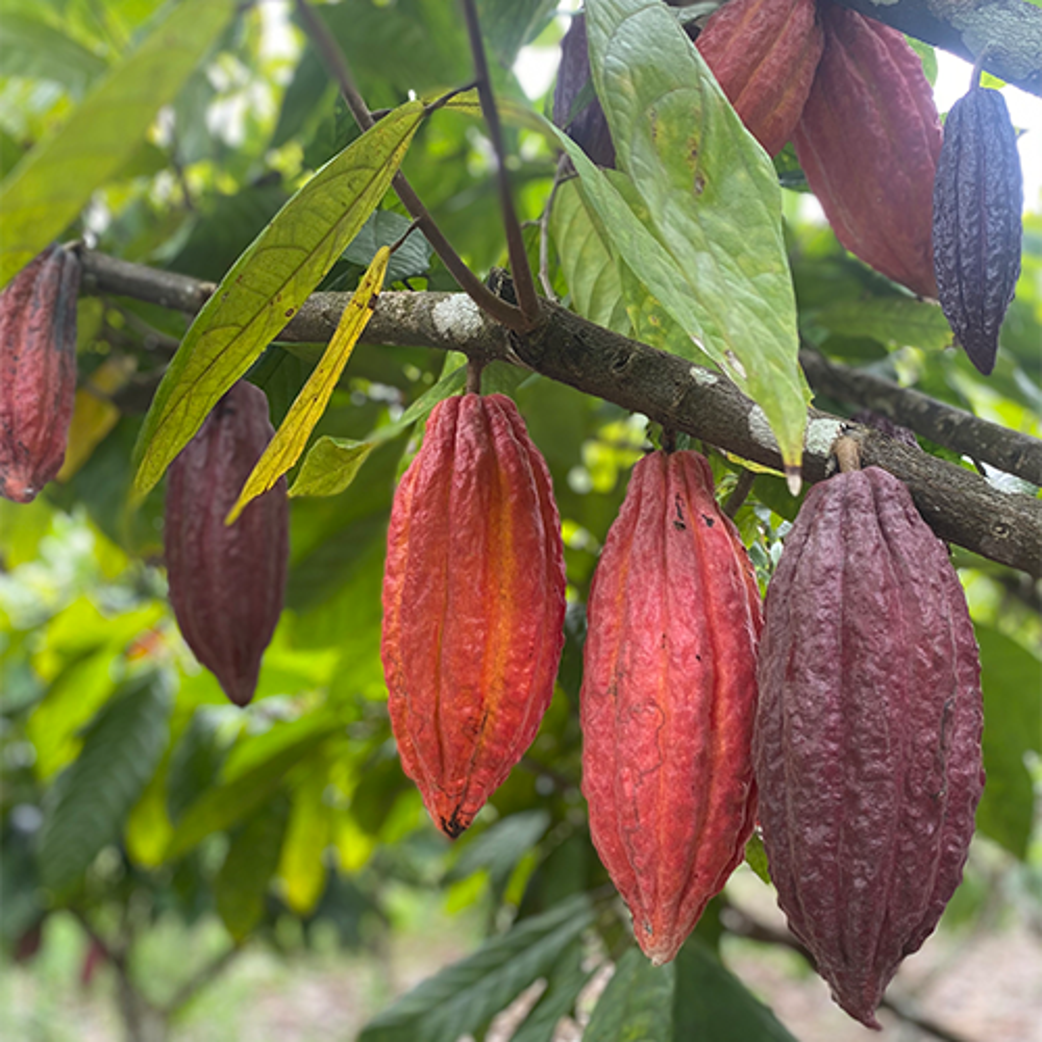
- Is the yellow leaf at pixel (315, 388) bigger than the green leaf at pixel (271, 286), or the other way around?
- the green leaf
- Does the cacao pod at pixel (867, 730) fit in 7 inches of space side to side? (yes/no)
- yes
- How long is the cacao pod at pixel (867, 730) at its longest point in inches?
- 7.6 inches
